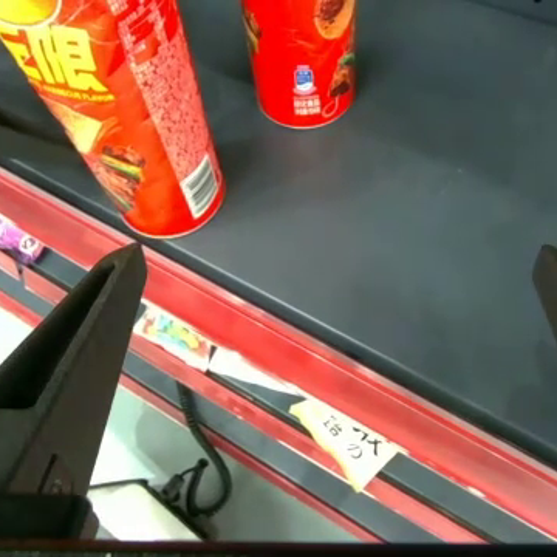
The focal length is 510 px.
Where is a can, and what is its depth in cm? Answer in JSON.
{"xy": [99, 51], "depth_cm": 18.0}
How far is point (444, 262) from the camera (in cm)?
28.0
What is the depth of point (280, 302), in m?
0.274
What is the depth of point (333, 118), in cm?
33.2
